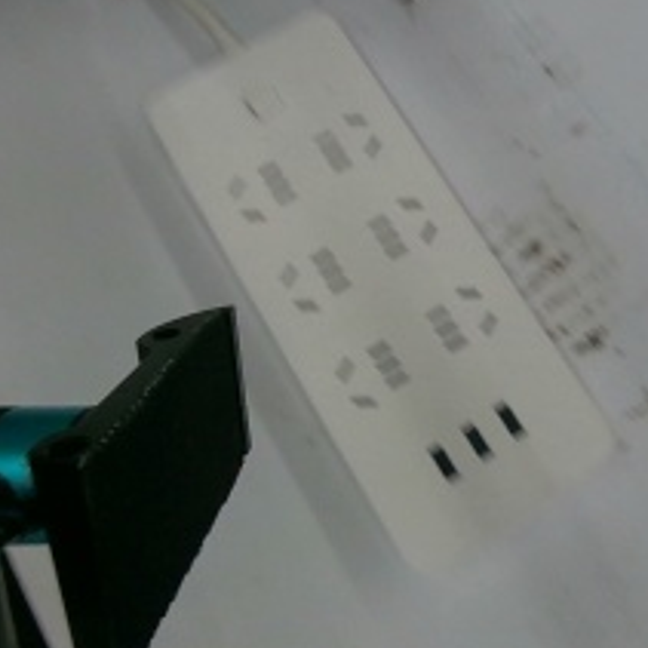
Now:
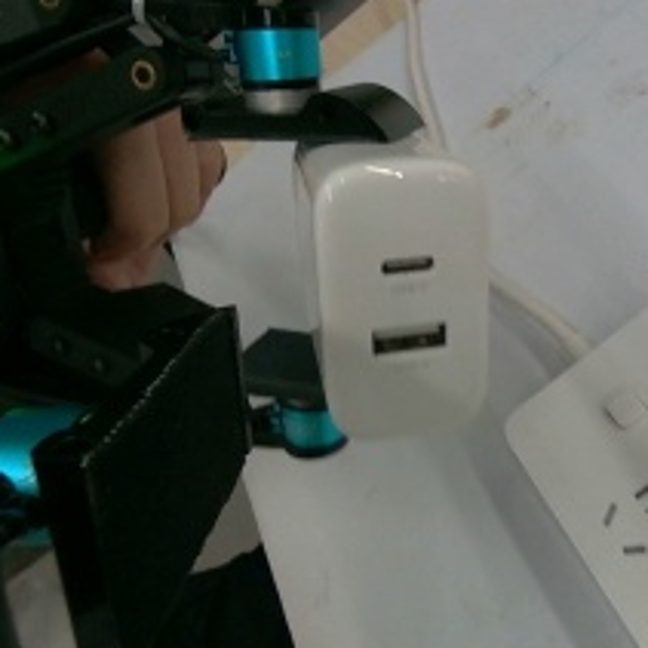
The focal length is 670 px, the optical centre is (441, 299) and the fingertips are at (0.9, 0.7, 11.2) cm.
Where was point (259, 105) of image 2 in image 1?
out of view
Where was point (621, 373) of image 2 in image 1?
[265, 71]
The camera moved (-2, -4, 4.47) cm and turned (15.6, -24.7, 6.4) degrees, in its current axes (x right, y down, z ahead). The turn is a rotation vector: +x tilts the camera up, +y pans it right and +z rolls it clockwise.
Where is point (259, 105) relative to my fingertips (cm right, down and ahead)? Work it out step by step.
Match in image 1: out of view, so can't triangulate
Estimated depth ≈ 12.0 cm
Right of the camera = (x − centre x) × depth ÷ focal length = (259 − 441) × 12.0 ÷ 670 = -3.3 cm
Down from the camera = (y − centre y) × depth ÷ focal length = (105 − 299) × 12.0 ÷ 670 = -3.5 cm
Offset = (right, down, depth) − fingertips = (-3.3, -3.5, 12.0) − (0.9, 0.7, 11.2) = (-4.2, -4.2, 0.8) cm
Between the fingers? no
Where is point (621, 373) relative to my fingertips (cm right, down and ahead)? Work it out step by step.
Match in image 1: (265, 71)
Lens distortion: small
Corrected for the turn = (265, 71) rotated by (-15.6, 24.7, -6.4) degrees = (549, 270)
Parallax in y = 270 − 373 = -103 px
Pixels from centre = 270 − 299 = -29 px
Depth = (focal length × move down − pixels from centre × move ahead) ÷ parallax = (670 × (-4) − (-29) × 4.47) ÷ (-103) = (-2680 − (-129.63)) ÷ (-103) = -2550.37 ÷ (-103) = 24.8 cm
Right of the camera = (x − centre x) × depth ÷ focal length = (621 − 441) × 24.8 ÷ 670 = 6.7 cm
Down from the camera = (y − centre y) × depth ÷ focal length = (373 − 299) × 24.8 ÷ 670 = 2.7 cm
Offset = (right, down, depth) − fingertips = (6.7, 2.7, 24.8) − (0.9, 0.7, 11.2) = (5.8, 2.0, 13.6) cm
Between the fingers? no
